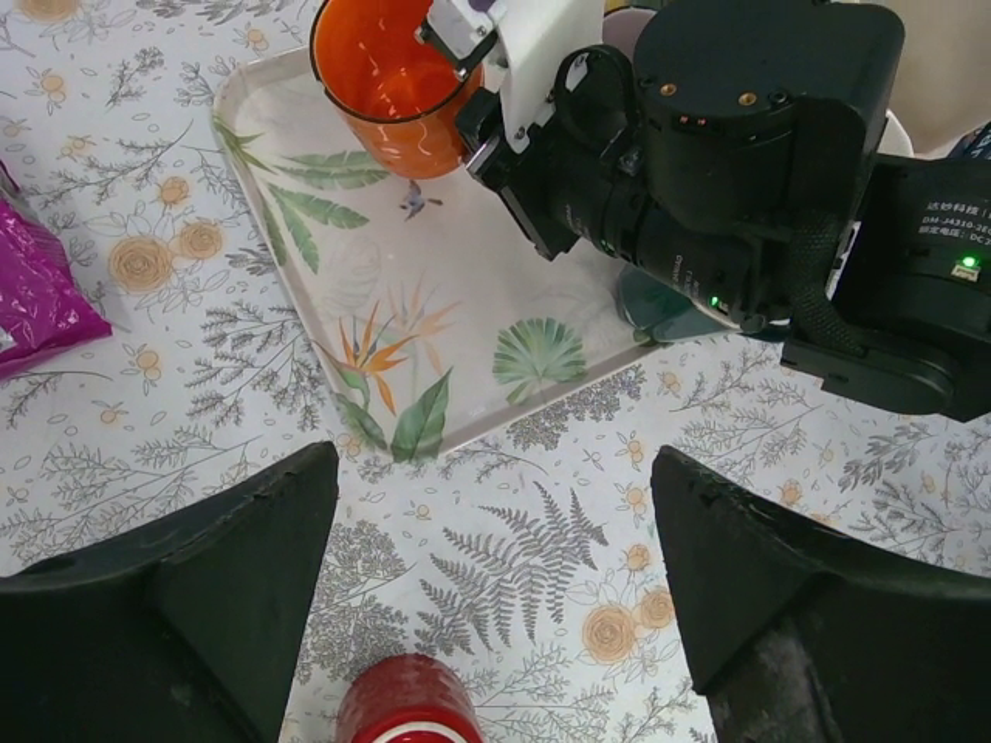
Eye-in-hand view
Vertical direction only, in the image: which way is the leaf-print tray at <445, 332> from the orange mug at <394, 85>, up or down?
down

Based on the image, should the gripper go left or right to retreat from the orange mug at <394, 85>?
right

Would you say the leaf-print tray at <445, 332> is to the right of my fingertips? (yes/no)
no

